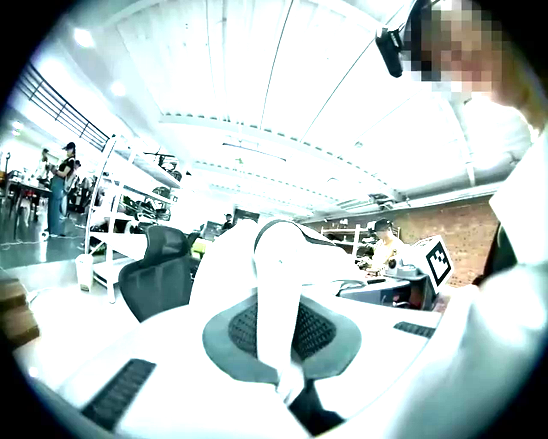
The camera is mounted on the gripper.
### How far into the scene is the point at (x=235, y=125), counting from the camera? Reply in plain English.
The depth at the point at (x=235, y=125) is 1.9 meters.

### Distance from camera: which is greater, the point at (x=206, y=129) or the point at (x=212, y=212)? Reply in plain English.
Between the point at (x=206, y=129) and the point at (x=212, y=212), the one lying at greater depth is the point at (x=212, y=212).

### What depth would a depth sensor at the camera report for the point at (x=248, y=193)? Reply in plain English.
In this image, the depth of the point at (x=248, y=193) is roughly 5.0 meters.

